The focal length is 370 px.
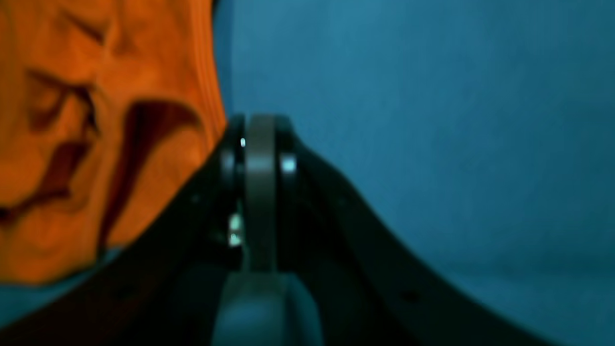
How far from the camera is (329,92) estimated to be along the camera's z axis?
0.14m

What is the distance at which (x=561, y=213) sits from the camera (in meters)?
0.11

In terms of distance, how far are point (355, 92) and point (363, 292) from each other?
8.8 cm

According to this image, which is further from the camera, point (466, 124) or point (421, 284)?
point (466, 124)

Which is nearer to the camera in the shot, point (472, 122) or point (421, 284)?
point (421, 284)

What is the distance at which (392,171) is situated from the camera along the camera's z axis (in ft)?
0.42

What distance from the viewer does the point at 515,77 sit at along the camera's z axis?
11.8 centimetres

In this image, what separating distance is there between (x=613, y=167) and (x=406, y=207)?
54 millimetres

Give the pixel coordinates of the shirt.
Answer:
(41, 118)

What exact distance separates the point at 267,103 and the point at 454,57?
0.07 meters

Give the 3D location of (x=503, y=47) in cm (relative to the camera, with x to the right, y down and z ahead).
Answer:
(6.1, -3.9, 12.0)

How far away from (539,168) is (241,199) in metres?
0.09

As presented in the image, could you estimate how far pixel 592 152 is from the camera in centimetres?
10.9

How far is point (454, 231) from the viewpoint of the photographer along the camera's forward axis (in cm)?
11.9

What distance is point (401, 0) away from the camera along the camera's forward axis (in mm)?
134

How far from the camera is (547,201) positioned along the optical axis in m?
0.11

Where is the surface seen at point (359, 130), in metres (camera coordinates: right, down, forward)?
(0.018, -0.015, 0.135)
